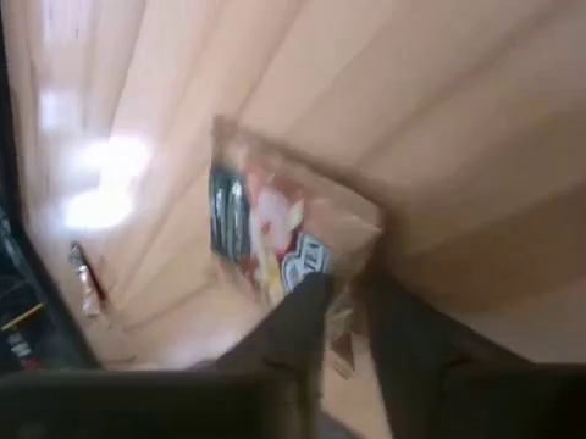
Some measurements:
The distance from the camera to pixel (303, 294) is 3.4 inches.
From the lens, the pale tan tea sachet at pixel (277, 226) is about 4.5 inches away.
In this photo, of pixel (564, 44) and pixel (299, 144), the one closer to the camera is pixel (564, 44).
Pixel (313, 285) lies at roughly 3.6 inches from the camera.
